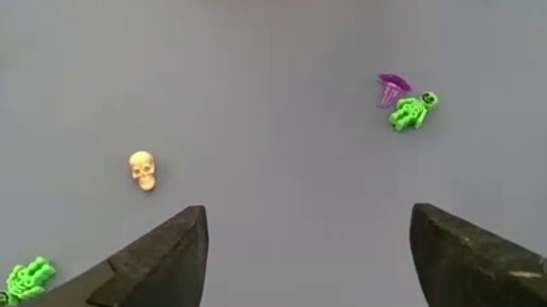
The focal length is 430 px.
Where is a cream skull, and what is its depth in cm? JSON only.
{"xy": [141, 170], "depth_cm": 25.8}
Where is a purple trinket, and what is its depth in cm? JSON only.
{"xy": [392, 87], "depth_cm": 29.0}
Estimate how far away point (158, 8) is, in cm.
33.4
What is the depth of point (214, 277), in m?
0.239
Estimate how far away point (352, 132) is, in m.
0.280
